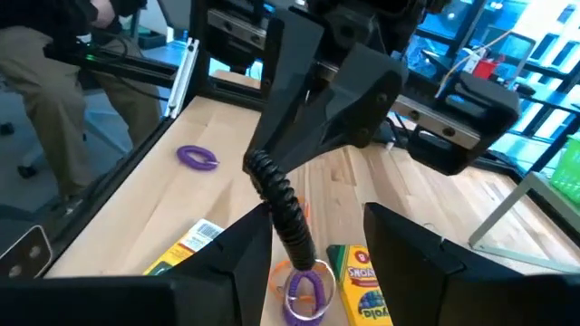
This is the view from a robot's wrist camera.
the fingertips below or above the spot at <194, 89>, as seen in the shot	Below.
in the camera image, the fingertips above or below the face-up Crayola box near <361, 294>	Above.
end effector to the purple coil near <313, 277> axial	138 millimetres.
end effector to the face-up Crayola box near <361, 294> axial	135 millimetres.
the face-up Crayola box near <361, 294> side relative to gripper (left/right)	Right.
